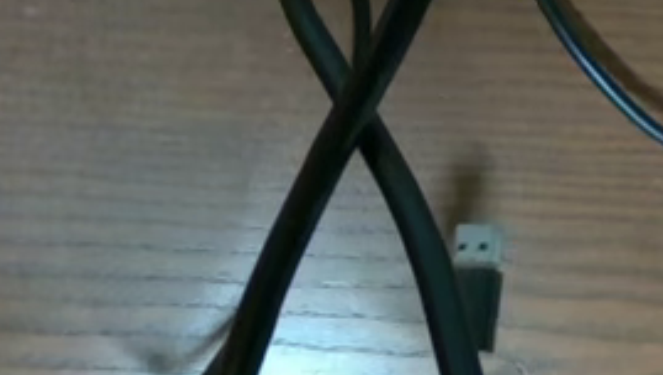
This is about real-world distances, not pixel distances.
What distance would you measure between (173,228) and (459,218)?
0.078 meters

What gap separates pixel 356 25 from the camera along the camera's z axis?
0.725 feet

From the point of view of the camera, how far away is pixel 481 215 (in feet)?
0.756

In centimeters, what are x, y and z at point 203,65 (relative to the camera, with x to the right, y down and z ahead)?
(-3.2, -3.1, 22.2)

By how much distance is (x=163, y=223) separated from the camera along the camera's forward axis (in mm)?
228

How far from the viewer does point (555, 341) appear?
0.778 ft

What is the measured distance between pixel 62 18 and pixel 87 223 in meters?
0.051

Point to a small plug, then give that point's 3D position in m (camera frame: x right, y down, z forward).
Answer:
[479,250], at (0.043, 0.018, 0.231)

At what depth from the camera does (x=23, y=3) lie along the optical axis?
8.60 inches

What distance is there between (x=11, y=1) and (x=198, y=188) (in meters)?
0.061

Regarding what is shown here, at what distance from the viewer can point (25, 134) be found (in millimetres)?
223

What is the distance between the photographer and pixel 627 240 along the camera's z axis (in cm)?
23.3

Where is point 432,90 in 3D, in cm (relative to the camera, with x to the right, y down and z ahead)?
(2.8, -2.7, 22.5)

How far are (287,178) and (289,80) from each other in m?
0.026

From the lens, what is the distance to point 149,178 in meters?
0.226
